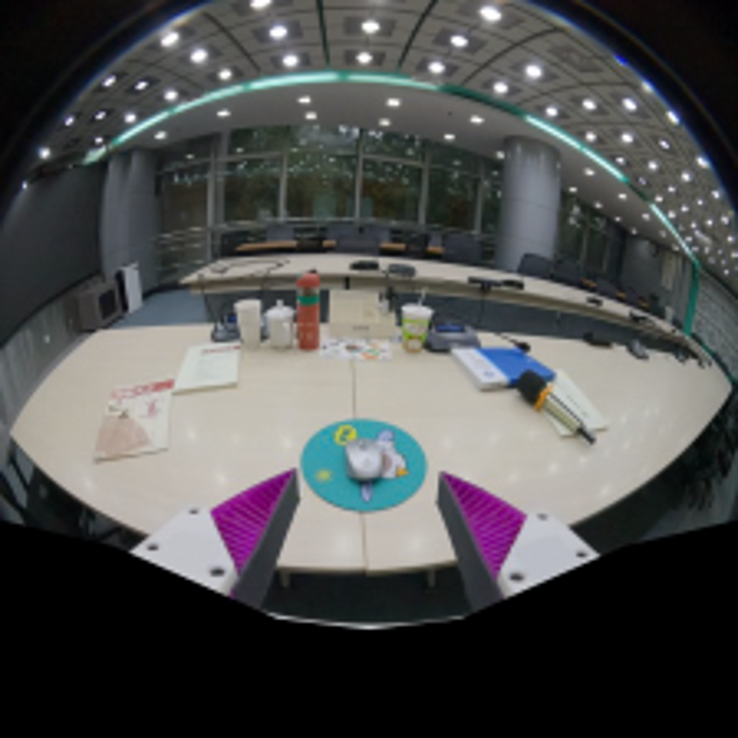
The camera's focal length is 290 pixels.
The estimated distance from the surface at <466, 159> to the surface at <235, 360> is 6.16 meters.
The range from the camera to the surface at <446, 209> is 5.07 meters.
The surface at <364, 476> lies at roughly 0.43 meters from the camera.
